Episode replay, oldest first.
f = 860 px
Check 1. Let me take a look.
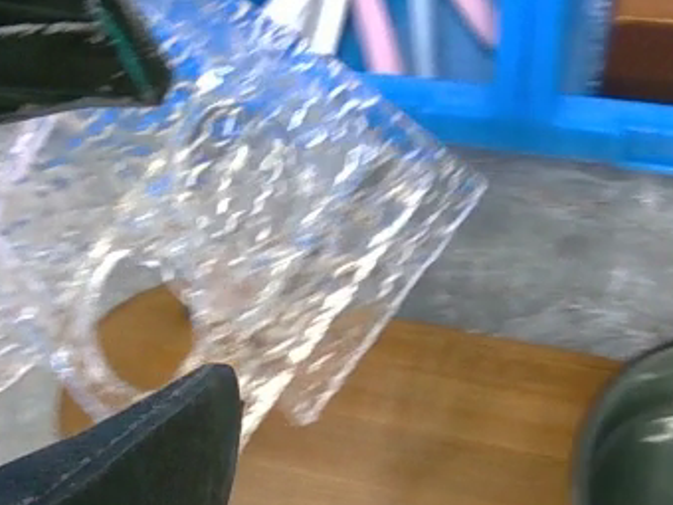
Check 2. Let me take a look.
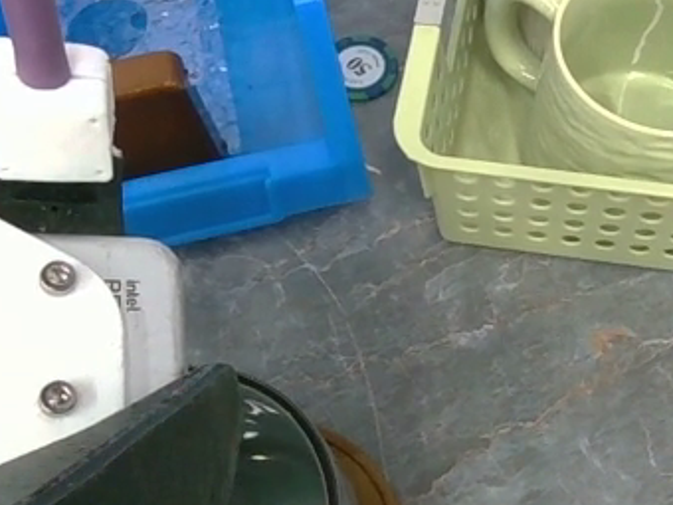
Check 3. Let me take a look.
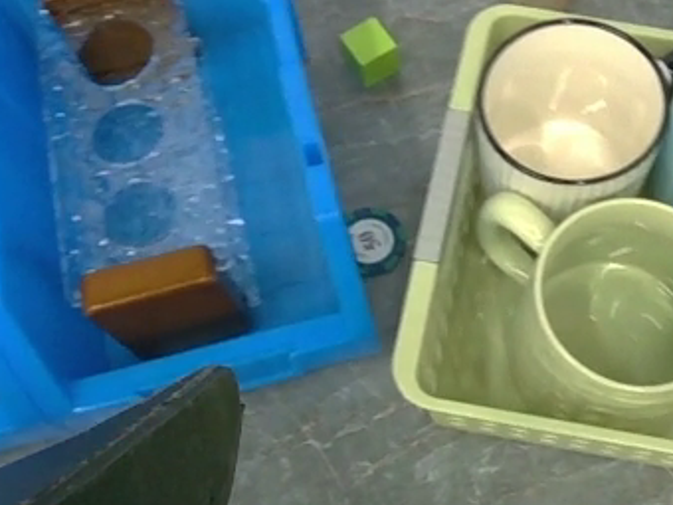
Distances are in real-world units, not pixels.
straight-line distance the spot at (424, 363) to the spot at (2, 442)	8 inches
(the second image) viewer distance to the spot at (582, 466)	13 inches
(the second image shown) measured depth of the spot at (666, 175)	12 inches
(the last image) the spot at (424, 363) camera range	15 inches
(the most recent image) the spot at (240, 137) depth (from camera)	20 inches
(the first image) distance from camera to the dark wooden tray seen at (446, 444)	13 inches
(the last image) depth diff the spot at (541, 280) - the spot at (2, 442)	-2 inches
